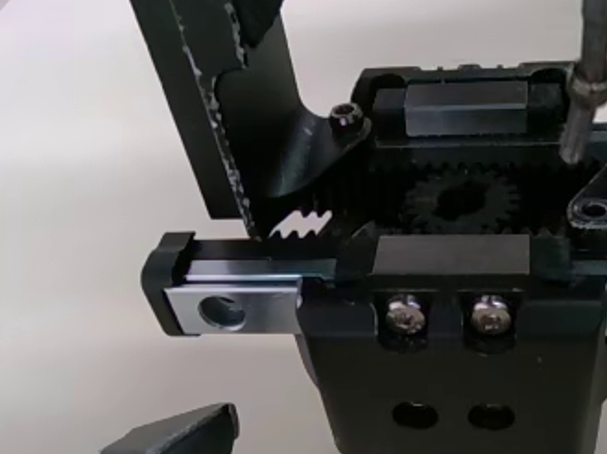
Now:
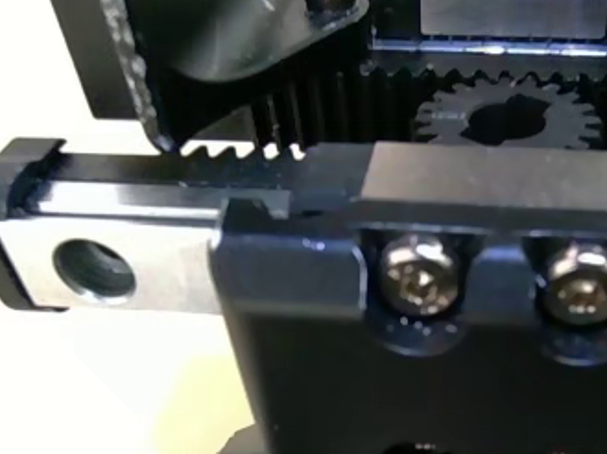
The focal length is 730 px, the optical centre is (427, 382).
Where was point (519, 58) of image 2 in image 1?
[471, 149]
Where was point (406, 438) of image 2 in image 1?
[406, 400]
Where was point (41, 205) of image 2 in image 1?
[189, 276]
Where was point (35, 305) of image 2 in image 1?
[185, 333]
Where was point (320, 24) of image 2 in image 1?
[342, 145]
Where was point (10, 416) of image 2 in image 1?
[124, 409]
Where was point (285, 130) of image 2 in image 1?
[322, 207]
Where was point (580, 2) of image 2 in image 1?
[508, 113]
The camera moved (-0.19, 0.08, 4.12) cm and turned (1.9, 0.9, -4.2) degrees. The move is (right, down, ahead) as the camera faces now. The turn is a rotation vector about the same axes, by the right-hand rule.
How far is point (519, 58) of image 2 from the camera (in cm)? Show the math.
In image 1: (471, 149)
Lens distortion: small
With the camera's turn undone = (471, 149) rotated by (-1.9, -0.9, 4.2) degrees = (475, 179)
Shift in y = 179 - 58 = 121 px
Pixels from centre = 179 - 382 = -203 px
Depth = (focal length × move down - pixels from centre × move ahead) / shift = (730 × 0.08 - (-203) × 4.12) / 121 = (58.4 - (-836.36)) / 121 = 894.76 / 121 = 7.4 cm
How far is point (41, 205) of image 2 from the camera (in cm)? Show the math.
In image 1: (189, 276)
Lens distortion: small
With the camera's turn undone = (189, 276) rotated by (-1.9, -0.9, 4.2) degrees = (185, 283)
Shift in x = 185 - 41 = 144 px
Pixels from centre = 185 - 427 = -242 px
Depth = (focal length × move right - pixels from centre × move ahead) / shift = (730 × (-0.19) - (-242) × 4.12) / 144 = (-138.7 - (-997.04)) / 144 = 858.34 / 144 = 6.0 cm
